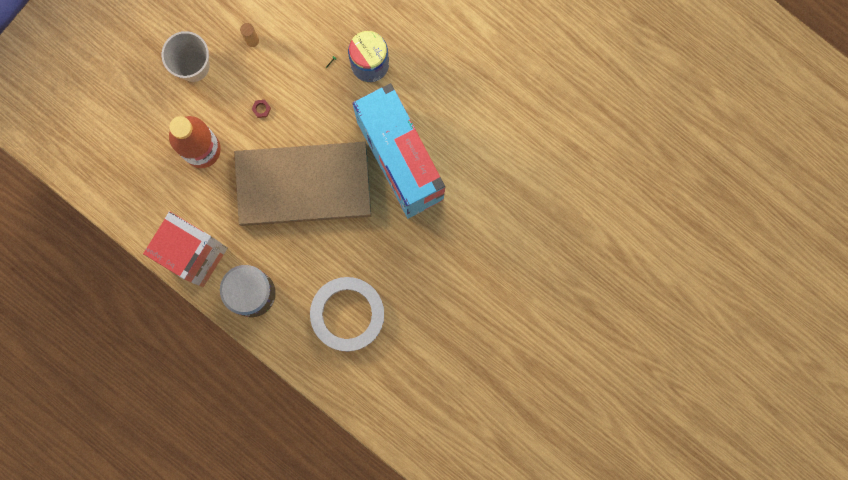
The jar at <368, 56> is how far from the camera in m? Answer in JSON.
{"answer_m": 2.48}

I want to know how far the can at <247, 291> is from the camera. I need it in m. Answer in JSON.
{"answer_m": 2.46}

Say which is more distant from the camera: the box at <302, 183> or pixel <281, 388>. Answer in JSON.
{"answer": "pixel <281, 388>"}

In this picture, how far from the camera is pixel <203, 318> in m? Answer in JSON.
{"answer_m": 3.38}

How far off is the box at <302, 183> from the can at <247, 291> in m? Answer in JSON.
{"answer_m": 0.20}

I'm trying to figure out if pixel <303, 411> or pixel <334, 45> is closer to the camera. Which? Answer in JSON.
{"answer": "pixel <334, 45>"}

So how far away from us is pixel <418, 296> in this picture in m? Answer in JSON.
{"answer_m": 2.57}

